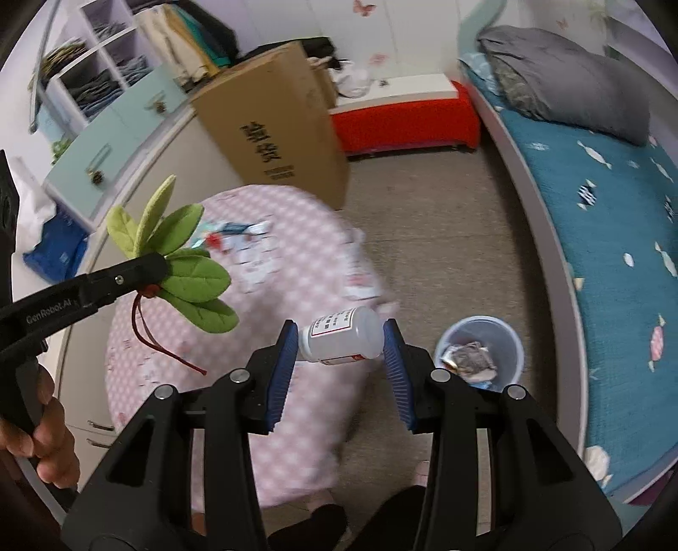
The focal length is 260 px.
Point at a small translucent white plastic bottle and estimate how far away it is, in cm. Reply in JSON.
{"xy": [343, 337], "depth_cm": 10.9}
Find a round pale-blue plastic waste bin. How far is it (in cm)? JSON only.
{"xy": [515, 338], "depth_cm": 56.0}
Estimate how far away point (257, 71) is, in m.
0.704
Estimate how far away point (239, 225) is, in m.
0.392
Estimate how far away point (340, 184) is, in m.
1.304
